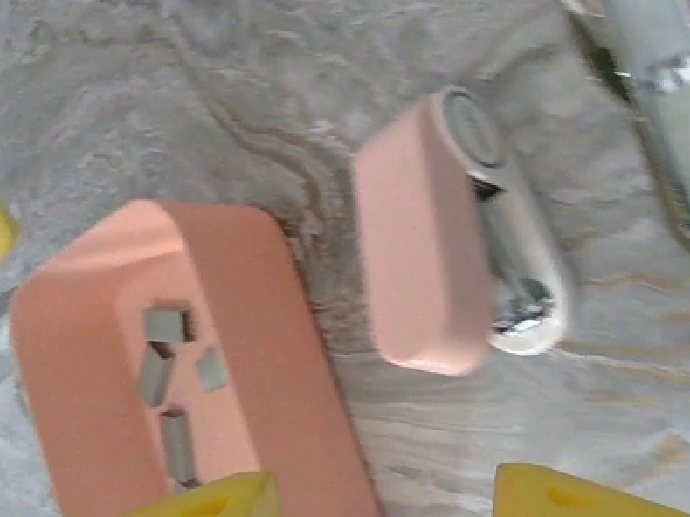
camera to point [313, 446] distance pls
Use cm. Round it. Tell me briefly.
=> Looks like 20 cm.
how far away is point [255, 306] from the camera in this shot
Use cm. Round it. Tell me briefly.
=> Depth: 20 cm.
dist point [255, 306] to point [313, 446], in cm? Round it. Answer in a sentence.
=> I get 4 cm.
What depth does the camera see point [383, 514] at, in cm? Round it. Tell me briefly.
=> Roughly 22 cm.
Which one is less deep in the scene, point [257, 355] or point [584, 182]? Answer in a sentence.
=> Point [584, 182] is nearer.
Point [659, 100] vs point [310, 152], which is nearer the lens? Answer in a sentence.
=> Point [659, 100] is closer to the camera.
